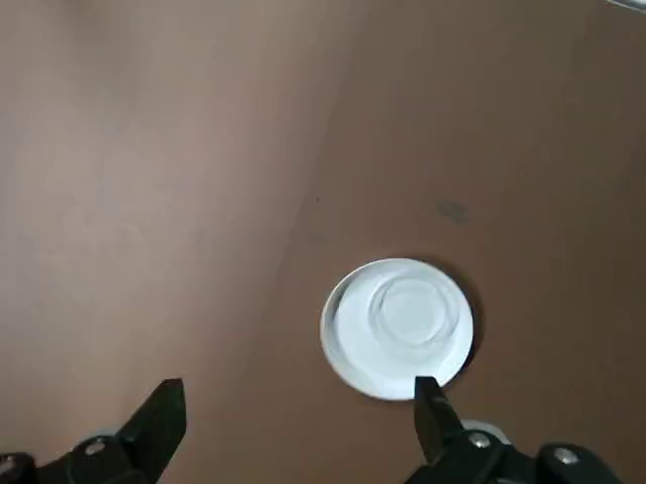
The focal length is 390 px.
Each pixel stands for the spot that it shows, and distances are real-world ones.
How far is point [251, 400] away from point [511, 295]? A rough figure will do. Approximately 368mm
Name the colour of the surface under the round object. Brown
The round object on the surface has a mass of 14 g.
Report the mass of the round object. The round object has a mass of 14 g.
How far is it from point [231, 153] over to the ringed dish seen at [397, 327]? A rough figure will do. Approximately 299mm
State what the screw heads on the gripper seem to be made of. Metal
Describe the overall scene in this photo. A round, dish-like object with a raised ring in its middle sits on a plain, flat surface. Two dark gripper fingers reach in from the bottom edge, and a small part of something else shows at the top right corner.
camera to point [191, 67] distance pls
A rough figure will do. Approximately 465mm
